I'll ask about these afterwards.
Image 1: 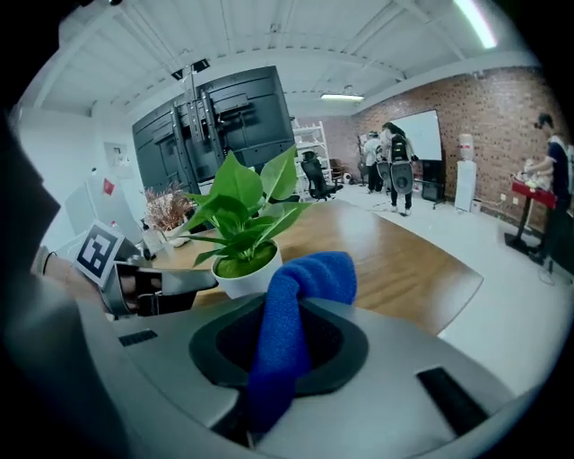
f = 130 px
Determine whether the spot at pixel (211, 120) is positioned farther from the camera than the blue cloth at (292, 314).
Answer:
yes
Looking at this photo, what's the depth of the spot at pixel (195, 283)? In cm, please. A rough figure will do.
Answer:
14 centimetres
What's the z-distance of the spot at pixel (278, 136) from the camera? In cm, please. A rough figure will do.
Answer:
74 centimetres
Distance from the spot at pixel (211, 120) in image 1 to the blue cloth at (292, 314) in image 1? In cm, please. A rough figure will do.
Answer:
90 centimetres
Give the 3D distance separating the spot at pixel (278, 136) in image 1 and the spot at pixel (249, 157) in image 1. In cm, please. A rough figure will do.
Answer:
22 centimetres
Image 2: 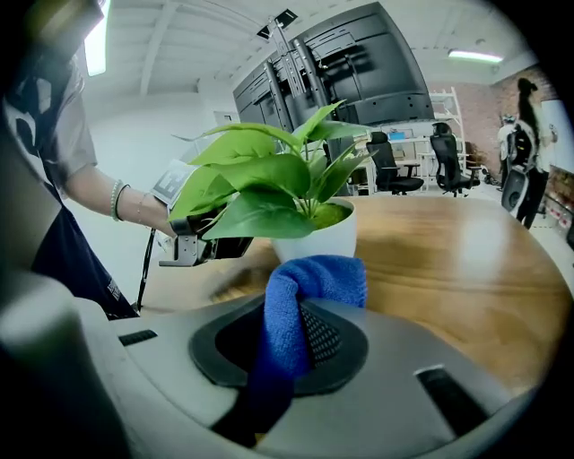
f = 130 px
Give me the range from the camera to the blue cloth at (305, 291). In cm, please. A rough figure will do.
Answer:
10 centimetres
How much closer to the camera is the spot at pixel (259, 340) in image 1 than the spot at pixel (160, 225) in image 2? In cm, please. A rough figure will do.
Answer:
9 centimetres
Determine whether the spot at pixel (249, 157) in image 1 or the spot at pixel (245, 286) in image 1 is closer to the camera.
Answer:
the spot at pixel (245, 286) in image 1
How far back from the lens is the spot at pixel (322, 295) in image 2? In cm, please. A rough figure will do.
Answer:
10 centimetres
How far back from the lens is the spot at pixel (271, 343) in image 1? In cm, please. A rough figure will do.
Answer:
7 centimetres
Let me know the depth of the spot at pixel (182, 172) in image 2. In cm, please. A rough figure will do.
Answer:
16 centimetres
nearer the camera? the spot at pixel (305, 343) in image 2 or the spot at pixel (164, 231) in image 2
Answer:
the spot at pixel (305, 343) in image 2
